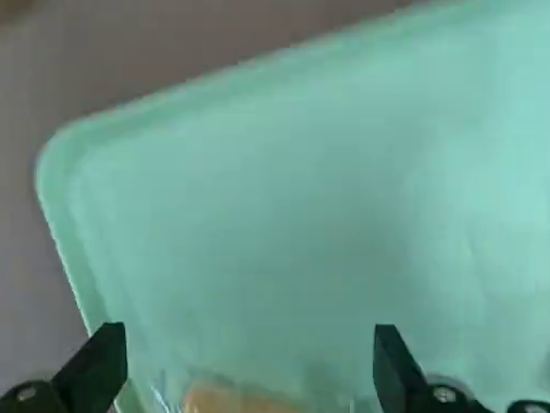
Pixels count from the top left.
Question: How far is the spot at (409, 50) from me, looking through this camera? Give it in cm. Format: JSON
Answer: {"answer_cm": 22.5}

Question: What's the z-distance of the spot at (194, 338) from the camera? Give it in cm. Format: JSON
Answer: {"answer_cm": 24.8}

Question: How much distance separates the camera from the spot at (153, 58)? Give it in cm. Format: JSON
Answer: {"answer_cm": 23.2}

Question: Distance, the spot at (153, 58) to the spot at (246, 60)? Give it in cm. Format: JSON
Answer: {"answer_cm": 5.2}

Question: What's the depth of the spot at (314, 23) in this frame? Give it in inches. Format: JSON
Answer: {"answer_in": 8.9}

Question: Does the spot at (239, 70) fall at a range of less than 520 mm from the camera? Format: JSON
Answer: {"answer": true}

